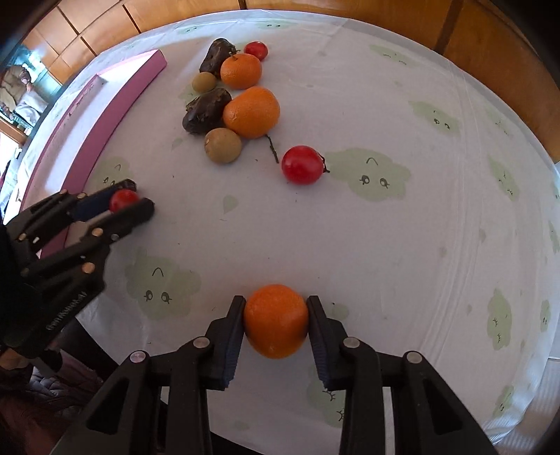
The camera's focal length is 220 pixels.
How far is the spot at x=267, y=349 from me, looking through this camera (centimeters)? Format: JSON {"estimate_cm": 9.8}
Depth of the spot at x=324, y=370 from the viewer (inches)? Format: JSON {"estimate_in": 2.8}
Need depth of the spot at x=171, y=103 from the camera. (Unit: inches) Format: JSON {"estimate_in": 6.9}
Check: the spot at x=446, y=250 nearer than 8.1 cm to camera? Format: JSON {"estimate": false}
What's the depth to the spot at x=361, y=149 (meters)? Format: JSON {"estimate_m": 0.144}
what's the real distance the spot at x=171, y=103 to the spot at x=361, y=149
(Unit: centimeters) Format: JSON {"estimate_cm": 19.6}
